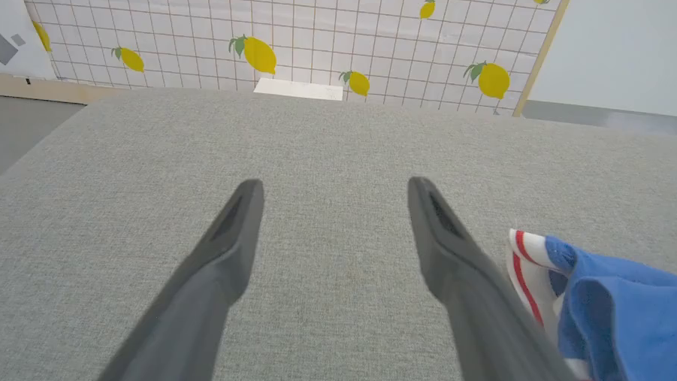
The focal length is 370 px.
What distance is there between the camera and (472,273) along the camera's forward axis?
0.076m

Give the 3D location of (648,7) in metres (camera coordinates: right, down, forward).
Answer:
(0.833, -0.492, 0.950)

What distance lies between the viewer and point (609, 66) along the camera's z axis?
3.487ft

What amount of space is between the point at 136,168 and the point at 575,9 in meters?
1.146

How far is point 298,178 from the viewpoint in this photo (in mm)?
309

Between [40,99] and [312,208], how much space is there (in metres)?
1.181

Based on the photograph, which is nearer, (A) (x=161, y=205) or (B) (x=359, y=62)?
(A) (x=161, y=205)

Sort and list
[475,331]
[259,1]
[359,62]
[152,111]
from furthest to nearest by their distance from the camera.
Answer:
[359,62] → [259,1] → [152,111] → [475,331]

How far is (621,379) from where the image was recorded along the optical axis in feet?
0.570

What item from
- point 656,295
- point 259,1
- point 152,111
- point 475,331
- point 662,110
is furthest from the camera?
point 662,110

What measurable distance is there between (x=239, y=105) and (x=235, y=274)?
0.356 meters

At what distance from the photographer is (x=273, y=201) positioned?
0.286 meters

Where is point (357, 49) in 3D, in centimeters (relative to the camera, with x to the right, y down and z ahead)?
(4.6, -35.0, 87.8)

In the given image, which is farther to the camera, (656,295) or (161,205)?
(161,205)

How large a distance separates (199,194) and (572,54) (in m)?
1.162

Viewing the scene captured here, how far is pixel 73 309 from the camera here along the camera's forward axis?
0.688 feet

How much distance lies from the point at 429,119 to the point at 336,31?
20.96 inches

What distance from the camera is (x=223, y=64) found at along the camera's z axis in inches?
36.06

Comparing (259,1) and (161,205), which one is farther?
(259,1)

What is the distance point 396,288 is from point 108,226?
20.8 cm

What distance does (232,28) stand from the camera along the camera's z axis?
852 mm

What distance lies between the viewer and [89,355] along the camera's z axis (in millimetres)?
192

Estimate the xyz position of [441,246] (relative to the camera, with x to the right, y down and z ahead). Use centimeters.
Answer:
(2.3, 1.2, 8.3)
